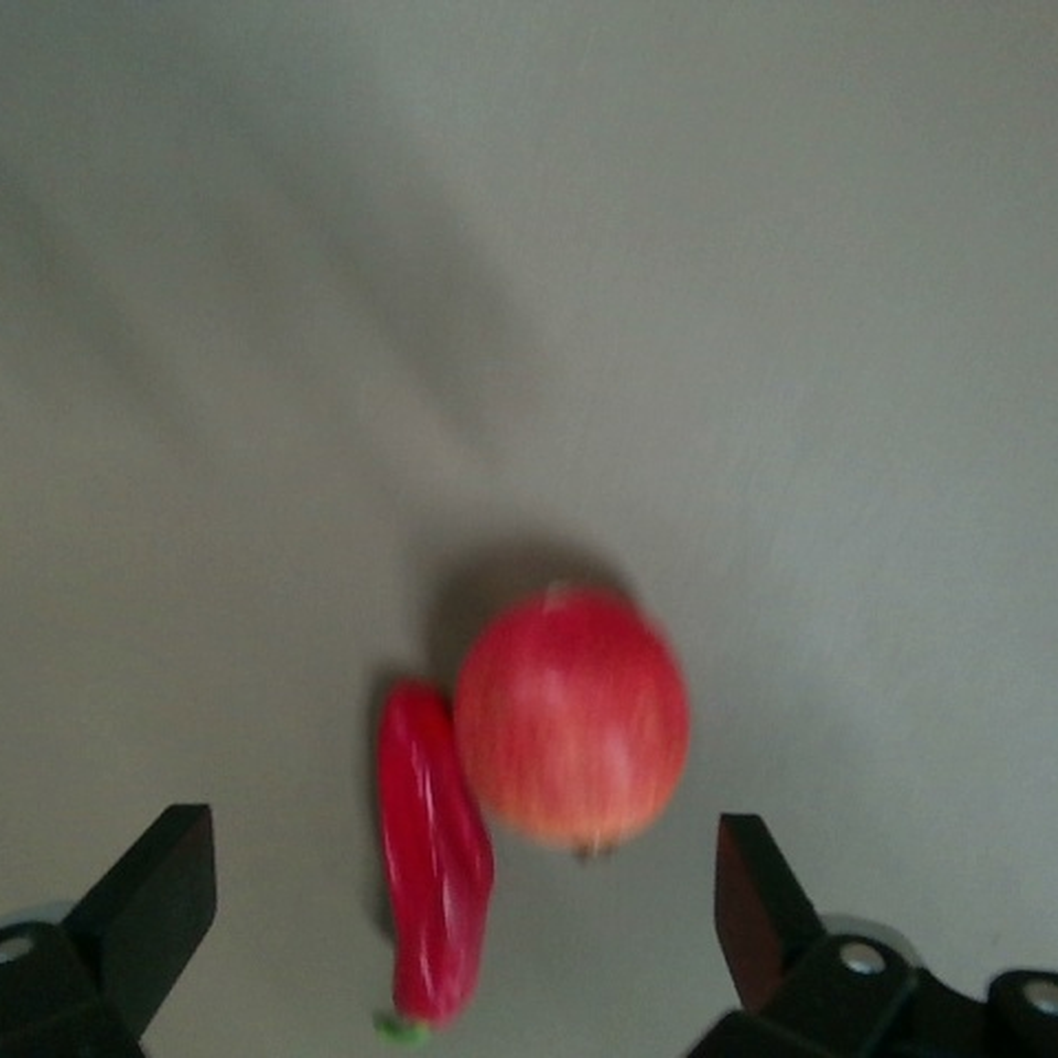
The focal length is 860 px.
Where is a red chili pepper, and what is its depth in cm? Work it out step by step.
Position in the image: (437, 847)
Edge pixels: (386, 861), (491, 859)
Size in the image = sqrt((491 - 386)^2 + (861 - 859)^2) = 105 px
Physical size: about 4.0 cm
Distance from the camera = focal length * physical size / size in the image = 860 * 4.0 / 105 = 32.8 cm
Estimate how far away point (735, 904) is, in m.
0.136
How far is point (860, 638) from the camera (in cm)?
30.3
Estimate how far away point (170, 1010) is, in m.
0.363
